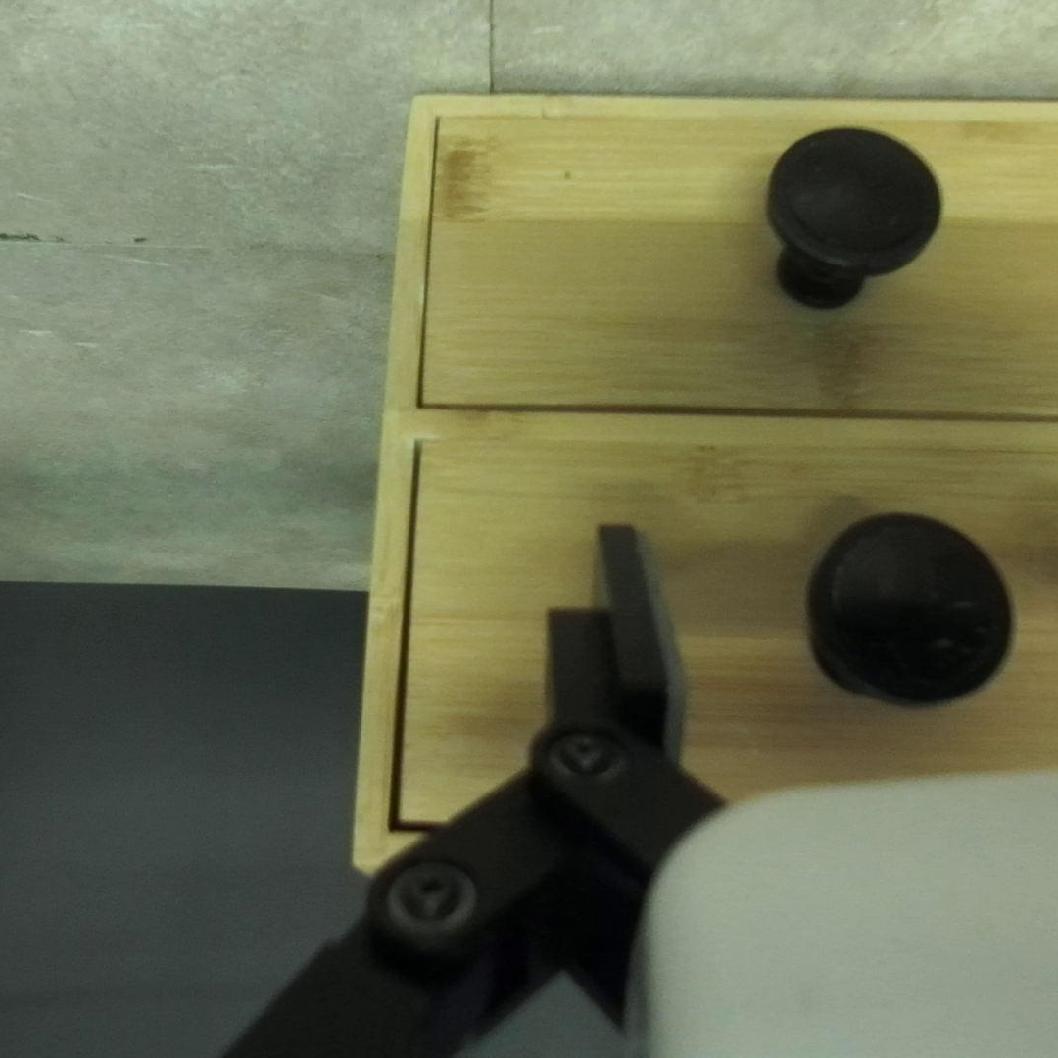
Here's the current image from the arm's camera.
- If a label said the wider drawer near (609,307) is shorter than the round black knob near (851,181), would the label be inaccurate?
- Yes
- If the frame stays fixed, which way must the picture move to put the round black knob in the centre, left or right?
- Left
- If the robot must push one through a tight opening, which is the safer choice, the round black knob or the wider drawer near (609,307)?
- The round black knob
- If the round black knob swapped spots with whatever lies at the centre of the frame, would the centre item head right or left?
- Right
